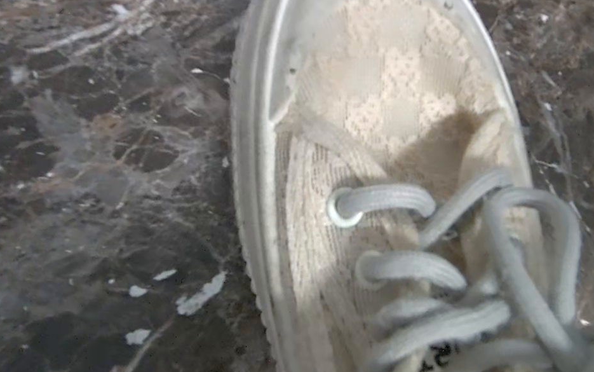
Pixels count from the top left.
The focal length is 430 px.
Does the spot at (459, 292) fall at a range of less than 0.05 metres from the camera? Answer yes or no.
no

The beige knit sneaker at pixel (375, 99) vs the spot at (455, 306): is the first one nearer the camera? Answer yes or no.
no

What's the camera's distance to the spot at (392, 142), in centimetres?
12.6 centimetres

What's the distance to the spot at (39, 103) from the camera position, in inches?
6.0 inches

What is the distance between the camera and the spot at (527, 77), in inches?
7.5 inches

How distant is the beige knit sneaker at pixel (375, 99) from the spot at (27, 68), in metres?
0.117 metres

